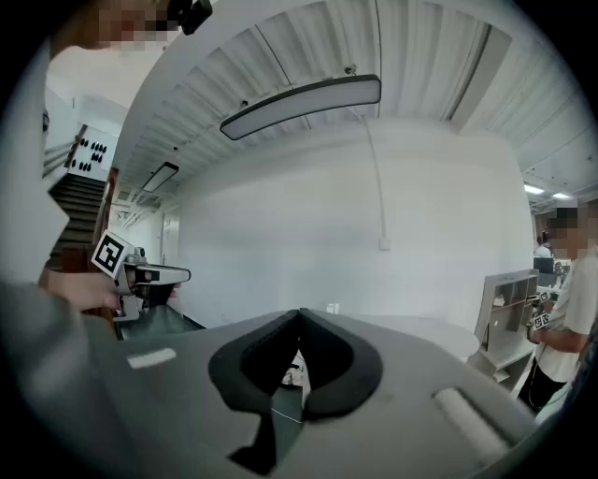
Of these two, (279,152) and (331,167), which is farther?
(279,152)

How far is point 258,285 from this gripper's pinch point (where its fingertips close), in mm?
1445

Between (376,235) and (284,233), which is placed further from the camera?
(284,233)

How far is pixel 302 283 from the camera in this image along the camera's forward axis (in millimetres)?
1251

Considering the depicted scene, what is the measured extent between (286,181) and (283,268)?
857mm

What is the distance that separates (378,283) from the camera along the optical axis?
1.017 m

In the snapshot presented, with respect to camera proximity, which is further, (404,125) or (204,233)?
(204,233)

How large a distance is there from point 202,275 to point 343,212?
2.030 metres

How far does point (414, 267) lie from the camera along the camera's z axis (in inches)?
36.35

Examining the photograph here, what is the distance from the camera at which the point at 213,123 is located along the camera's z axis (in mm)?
1131

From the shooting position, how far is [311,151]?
1.302m

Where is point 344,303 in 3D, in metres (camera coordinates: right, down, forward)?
(0.381, 0.533, 1.103)

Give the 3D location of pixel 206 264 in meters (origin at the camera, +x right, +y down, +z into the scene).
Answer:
(-1.302, 0.340, 1.773)

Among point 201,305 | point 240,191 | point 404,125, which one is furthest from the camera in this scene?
point 201,305

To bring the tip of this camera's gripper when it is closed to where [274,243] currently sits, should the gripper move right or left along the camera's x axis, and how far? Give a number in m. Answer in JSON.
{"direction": "left", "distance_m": 0.235}

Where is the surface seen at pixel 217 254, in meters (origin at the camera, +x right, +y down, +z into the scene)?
(-1.058, 0.193, 1.689)

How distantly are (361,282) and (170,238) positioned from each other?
3.371m

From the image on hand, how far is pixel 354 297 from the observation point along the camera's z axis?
1079 mm

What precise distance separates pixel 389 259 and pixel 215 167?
2.515 m

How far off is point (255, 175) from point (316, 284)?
1365 millimetres

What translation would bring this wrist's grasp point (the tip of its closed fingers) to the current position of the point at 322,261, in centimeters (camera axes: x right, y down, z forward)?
(21.2, 13.1, 108.9)

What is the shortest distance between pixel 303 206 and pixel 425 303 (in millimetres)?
1351

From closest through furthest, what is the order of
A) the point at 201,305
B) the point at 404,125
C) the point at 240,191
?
the point at 404,125, the point at 240,191, the point at 201,305

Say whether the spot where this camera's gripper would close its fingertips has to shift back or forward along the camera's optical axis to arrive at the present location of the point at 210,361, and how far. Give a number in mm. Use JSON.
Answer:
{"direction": "back", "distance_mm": 67}

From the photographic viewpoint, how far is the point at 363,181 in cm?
111.1

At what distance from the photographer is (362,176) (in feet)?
3.661

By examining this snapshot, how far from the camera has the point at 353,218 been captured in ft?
3.694
